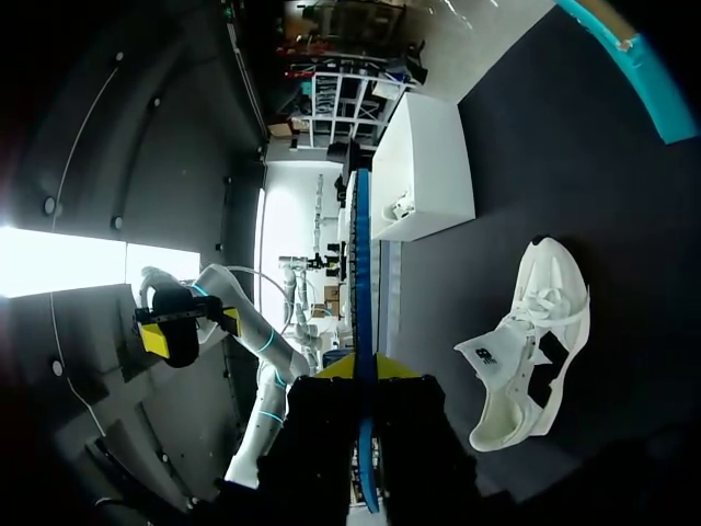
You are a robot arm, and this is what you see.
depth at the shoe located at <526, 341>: 8 inches.
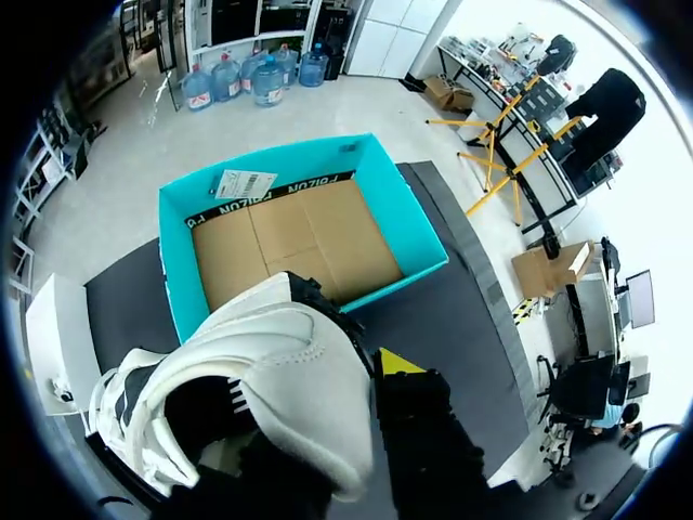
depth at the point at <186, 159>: 47 inches.
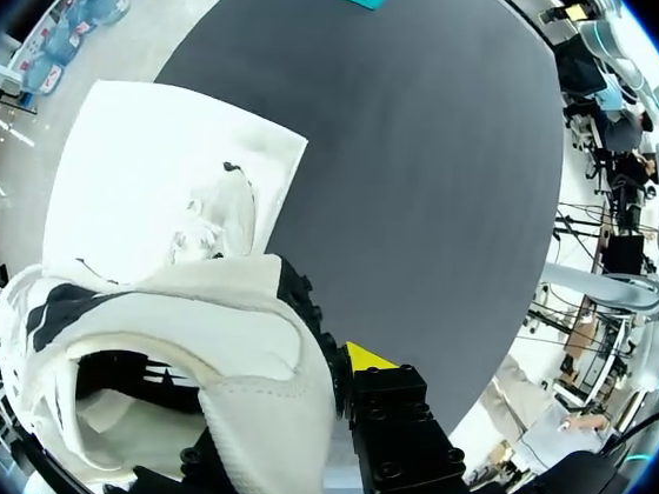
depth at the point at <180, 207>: 10 inches.
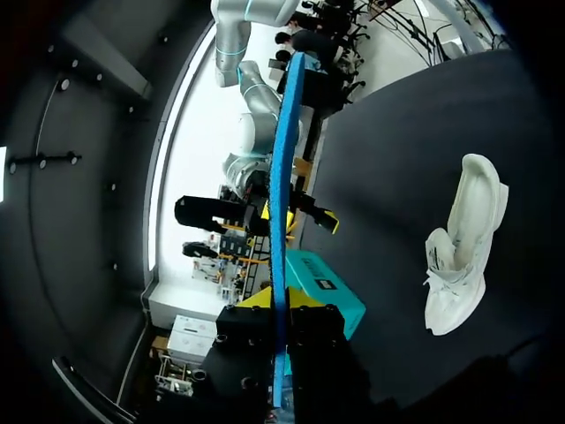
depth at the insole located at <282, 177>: 3 inches.
